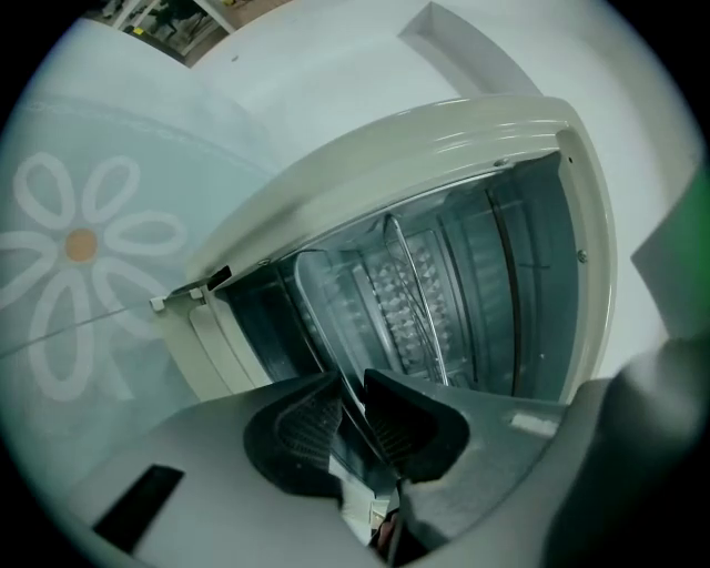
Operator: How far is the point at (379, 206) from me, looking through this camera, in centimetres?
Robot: Approximately 7.8cm
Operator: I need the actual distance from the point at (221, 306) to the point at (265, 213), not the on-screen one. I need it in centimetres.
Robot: Approximately 6.8cm
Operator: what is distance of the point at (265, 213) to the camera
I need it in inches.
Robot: Approximately 2.5in
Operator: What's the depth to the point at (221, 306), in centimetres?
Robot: Approximately 8.8cm
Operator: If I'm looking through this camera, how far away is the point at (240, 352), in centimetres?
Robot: Approximately 9.0cm
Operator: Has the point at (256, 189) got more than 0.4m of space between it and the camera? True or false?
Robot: False
